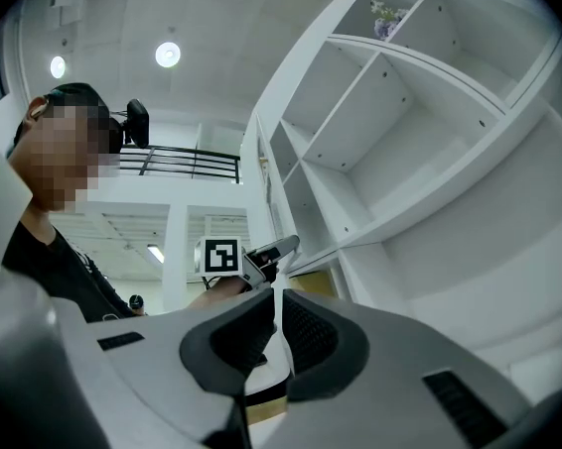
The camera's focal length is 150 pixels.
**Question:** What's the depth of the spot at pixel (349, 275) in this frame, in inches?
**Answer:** 13.4 inches

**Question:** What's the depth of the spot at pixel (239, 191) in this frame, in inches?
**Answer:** 87.7 inches

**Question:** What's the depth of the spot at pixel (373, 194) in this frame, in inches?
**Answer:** 20.3 inches

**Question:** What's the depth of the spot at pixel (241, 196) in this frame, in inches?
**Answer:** 87.0 inches

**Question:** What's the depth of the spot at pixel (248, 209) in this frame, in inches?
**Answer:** 80.2 inches

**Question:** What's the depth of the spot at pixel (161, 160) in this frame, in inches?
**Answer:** 81.0 inches

